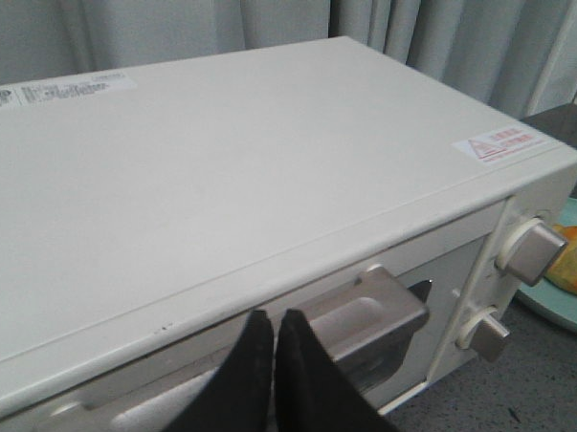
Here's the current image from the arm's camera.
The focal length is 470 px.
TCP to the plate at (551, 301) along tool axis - 276 millimeters.
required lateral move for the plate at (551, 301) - Right.
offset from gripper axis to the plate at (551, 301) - 254 millimeters to the right, 158 millimeters down.
